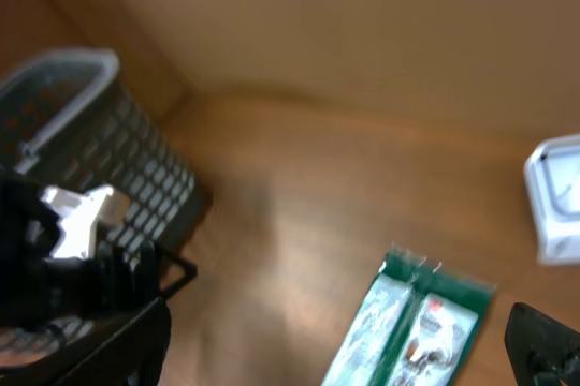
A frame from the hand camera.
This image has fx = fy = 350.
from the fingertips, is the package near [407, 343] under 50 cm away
yes
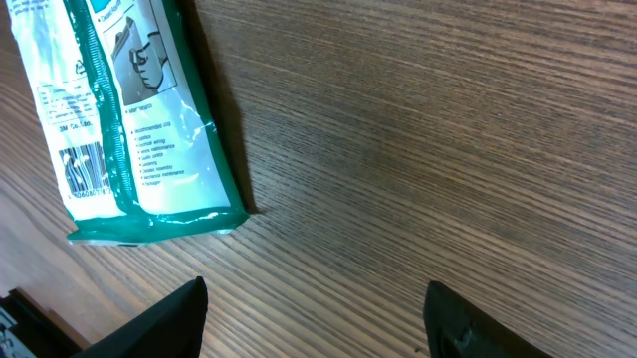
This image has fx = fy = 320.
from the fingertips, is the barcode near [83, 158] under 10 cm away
no
